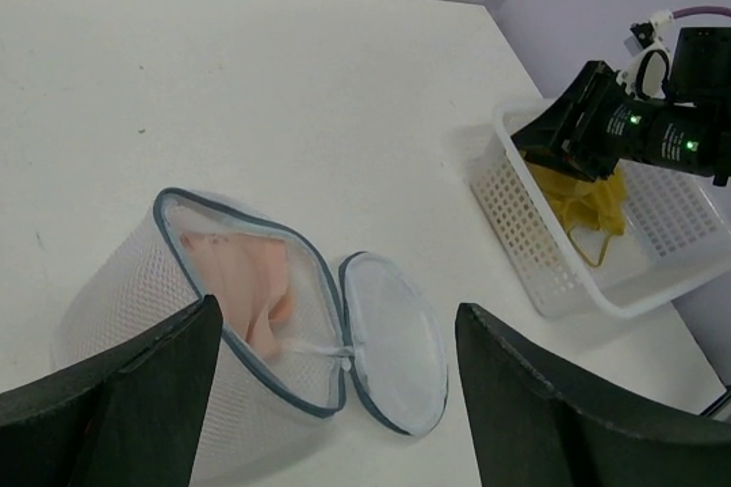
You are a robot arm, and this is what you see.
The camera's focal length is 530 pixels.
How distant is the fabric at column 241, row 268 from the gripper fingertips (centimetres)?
24.6 cm

